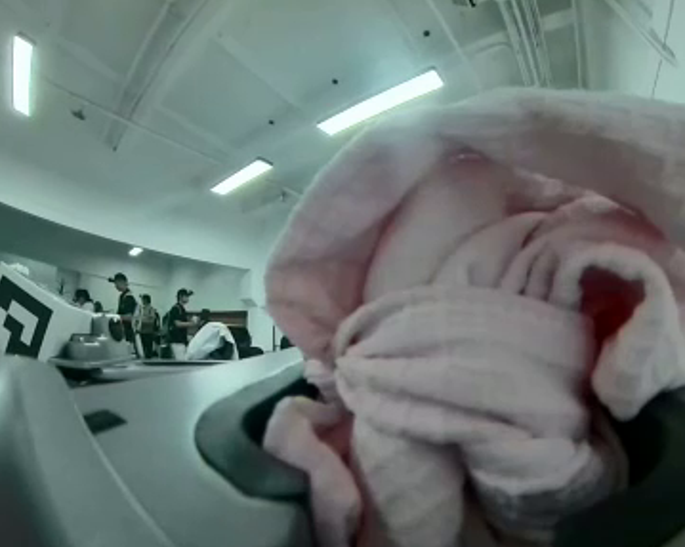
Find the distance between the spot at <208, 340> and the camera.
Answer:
around 68.2 inches
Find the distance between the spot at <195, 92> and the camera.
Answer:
around 115.7 inches
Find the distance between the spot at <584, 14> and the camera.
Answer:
around 40.0 inches
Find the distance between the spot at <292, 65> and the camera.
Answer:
around 98.0 inches
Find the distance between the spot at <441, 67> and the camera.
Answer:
around 82.0 inches
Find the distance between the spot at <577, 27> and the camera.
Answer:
around 44.9 inches
